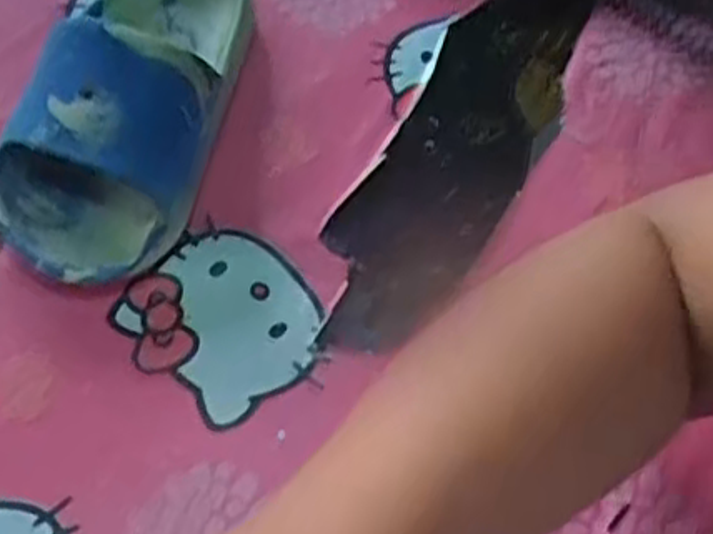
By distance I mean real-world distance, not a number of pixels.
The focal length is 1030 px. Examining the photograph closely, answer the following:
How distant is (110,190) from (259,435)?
11.5 cm

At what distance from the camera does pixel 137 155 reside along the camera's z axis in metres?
0.412

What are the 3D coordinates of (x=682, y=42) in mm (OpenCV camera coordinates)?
(155, -107, 495)

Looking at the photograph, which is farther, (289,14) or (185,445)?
(289,14)

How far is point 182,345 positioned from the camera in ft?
1.365

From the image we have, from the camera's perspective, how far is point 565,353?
0.300 metres

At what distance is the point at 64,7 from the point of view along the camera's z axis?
20.00 inches

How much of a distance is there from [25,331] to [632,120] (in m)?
0.287

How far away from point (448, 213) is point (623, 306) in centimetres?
16.8

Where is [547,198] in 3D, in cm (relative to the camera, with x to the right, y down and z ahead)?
(8.4, -3.0, 45.7)

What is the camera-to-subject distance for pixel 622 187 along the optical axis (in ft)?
1.527

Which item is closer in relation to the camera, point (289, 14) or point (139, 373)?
point (139, 373)

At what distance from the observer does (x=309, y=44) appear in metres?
0.486

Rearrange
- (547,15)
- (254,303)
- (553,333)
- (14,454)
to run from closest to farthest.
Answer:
(553,333)
(14,454)
(254,303)
(547,15)

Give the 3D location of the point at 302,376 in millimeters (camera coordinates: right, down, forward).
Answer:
(-22, 44, 411)

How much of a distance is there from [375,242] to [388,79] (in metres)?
0.090

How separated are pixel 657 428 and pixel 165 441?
186mm

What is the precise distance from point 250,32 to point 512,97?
128 mm

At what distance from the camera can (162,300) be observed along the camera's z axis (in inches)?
16.74

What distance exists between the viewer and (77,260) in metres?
0.414

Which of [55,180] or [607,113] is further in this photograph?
[607,113]

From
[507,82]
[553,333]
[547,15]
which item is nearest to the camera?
[553,333]

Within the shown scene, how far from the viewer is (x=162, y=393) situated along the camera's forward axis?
0.406 metres
